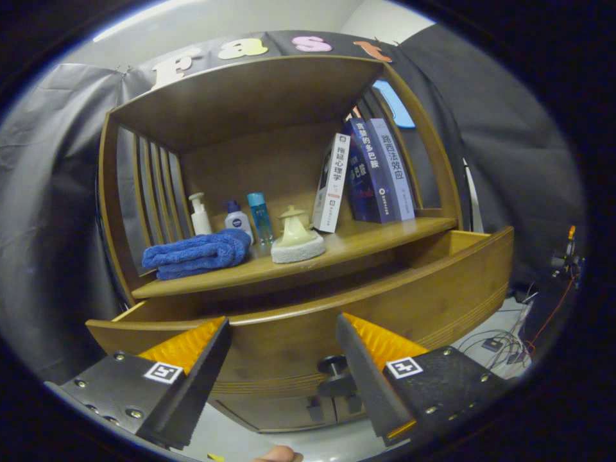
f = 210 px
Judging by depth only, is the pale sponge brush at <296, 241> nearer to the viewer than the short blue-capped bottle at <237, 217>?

yes

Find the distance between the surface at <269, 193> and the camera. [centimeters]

58.9

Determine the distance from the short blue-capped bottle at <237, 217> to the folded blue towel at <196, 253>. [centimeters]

24.7

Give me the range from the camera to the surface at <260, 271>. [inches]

9.8

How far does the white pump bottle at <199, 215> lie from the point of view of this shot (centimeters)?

48.2

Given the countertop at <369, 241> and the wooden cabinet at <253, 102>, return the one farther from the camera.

wooden cabinet

